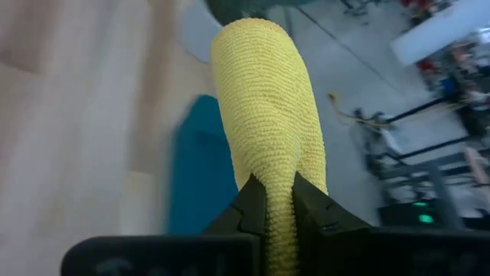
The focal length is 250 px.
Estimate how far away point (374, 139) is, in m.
3.236
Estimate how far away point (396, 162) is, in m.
3.095
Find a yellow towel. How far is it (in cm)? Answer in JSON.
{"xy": [266, 100], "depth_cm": 10.4}
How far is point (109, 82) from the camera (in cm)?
29.0
